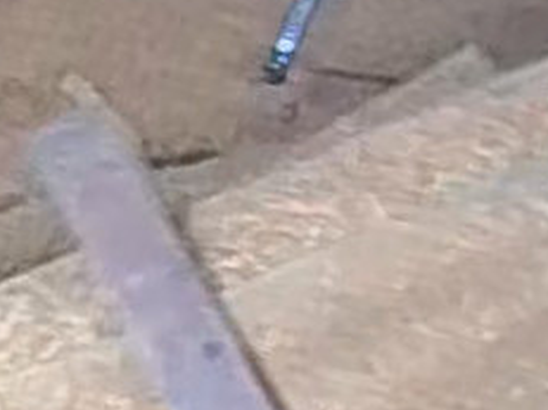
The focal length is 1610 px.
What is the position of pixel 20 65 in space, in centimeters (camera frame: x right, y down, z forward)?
(-25.4, -14.0, 160.1)

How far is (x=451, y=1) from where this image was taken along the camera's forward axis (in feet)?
5.515

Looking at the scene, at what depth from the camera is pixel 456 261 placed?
65.9 cm

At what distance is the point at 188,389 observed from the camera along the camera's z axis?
2.087 feet

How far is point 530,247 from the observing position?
2.160 ft

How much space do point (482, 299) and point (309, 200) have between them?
0.084 meters

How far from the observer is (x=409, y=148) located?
0.691 metres

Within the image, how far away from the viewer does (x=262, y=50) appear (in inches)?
64.49

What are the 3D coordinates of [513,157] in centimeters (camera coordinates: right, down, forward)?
(10.1, -2.0, 68.3)

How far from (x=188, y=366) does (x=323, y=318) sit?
0.059 meters

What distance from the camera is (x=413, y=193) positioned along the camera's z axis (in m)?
0.680

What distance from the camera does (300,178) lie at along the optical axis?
0.685 metres

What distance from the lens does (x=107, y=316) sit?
25.51 inches

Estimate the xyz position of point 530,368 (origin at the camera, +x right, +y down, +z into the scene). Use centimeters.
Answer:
(10.2, 6.5, 65.2)
